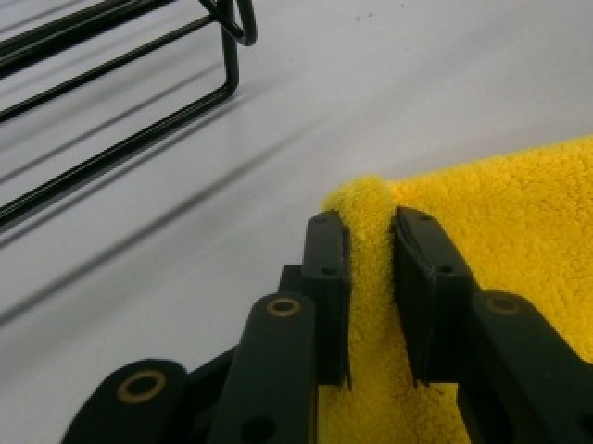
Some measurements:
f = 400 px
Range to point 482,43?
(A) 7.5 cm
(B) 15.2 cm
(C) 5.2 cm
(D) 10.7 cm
(B) 15.2 cm
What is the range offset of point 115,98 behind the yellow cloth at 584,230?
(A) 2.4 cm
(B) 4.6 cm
(B) 4.6 cm
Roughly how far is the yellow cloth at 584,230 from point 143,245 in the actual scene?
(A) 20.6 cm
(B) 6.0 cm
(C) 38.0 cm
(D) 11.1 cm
(D) 11.1 cm
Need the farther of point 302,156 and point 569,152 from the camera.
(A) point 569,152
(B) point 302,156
(B) point 302,156
